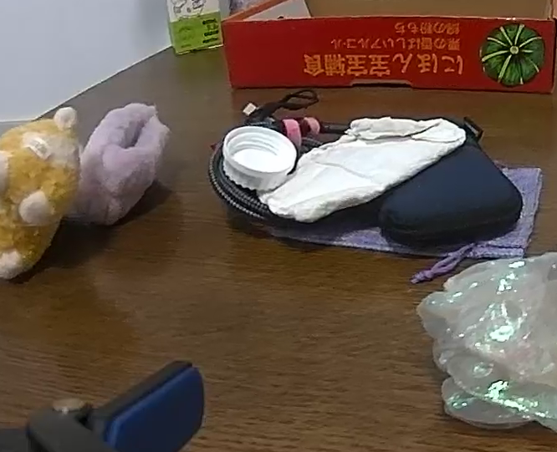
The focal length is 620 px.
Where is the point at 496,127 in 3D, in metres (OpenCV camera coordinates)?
(0.166, -0.077, 0.454)

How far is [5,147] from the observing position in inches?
11.96

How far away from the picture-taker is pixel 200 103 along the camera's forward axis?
1.984ft

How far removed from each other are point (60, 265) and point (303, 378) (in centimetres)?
18.5

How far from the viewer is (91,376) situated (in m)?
0.27

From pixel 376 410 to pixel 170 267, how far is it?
0.508ft

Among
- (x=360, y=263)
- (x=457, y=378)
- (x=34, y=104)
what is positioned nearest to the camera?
(x=457, y=378)

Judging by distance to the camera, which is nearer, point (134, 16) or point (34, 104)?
point (134, 16)

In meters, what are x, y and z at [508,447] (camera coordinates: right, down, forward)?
(0.077, 0.078, 0.195)

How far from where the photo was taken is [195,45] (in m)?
0.84

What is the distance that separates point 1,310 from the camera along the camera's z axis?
32.5 cm

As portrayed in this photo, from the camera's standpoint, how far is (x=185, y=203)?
406mm

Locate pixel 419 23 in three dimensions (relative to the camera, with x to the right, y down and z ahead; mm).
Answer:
(121, -182, 525)

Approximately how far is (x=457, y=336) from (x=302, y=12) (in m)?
0.67

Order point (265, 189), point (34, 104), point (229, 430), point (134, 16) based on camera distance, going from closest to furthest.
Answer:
point (229, 430), point (265, 189), point (134, 16), point (34, 104)

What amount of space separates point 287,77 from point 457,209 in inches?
13.80

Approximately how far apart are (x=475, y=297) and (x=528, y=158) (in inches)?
9.87

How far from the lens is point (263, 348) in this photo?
26.7 cm

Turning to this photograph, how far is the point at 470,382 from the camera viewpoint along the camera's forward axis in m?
0.19

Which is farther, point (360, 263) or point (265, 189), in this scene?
point (265, 189)

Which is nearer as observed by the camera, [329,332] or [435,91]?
[329,332]

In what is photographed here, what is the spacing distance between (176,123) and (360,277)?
31.8cm

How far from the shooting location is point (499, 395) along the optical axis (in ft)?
0.60
